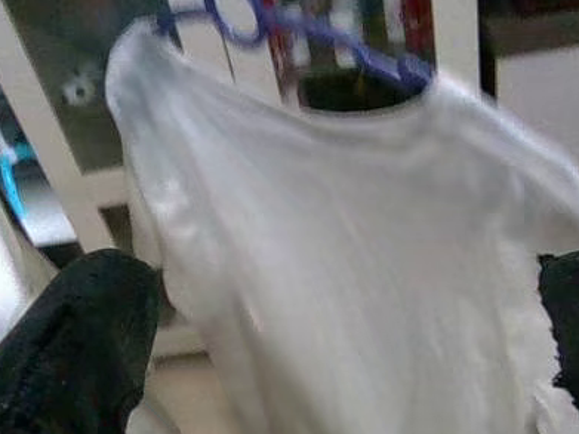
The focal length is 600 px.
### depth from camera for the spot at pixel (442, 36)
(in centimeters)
83.9 centimeters, roughly.

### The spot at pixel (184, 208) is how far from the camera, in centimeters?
Somewhere near 38.9 centimeters.

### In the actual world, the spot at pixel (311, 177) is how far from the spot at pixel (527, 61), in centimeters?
They're about 63.3 centimeters apart.

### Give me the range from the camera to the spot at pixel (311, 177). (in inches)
Around 13.7 inches.

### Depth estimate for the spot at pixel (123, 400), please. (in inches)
Maybe 3.2 inches.

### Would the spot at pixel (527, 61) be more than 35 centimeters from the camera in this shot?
Yep

